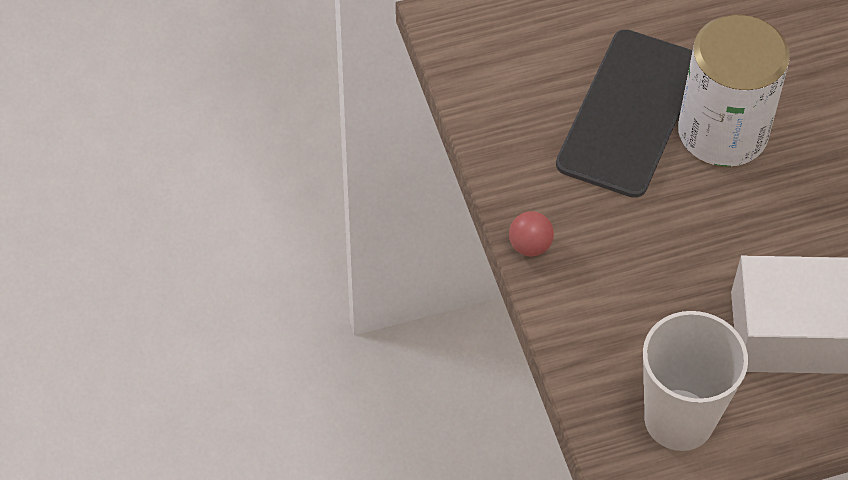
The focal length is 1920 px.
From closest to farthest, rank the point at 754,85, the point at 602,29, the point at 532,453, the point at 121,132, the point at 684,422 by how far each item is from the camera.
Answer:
the point at 684,422 < the point at 754,85 < the point at 602,29 < the point at 532,453 < the point at 121,132

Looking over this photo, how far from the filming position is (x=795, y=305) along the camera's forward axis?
1.422 meters

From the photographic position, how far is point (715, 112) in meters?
1.498

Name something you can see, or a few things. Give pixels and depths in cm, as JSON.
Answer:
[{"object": "phone", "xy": [627, 114], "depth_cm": 157.4}, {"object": "cup", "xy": [691, 371], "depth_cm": 141.9}]

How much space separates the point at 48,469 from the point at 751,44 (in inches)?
46.04

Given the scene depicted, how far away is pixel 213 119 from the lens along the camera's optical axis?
260.4cm

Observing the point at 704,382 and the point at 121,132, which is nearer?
the point at 704,382

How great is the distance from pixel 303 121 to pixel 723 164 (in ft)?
3.722

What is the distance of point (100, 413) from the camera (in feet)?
7.733

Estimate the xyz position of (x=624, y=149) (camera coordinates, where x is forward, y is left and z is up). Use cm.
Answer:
(155.5, -16.2, 7.3)

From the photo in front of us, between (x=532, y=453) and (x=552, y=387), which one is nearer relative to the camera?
(x=552, y=387)

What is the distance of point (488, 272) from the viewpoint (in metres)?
2.393

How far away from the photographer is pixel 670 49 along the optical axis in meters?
1.612

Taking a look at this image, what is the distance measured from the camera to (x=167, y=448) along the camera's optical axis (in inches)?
91.80

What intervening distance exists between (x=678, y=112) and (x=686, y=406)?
325 mm

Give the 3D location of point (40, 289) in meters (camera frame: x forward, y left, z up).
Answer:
(2.454, 0.489, -0.063)

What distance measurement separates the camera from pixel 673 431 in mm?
1385

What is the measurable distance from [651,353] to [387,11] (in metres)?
0.653
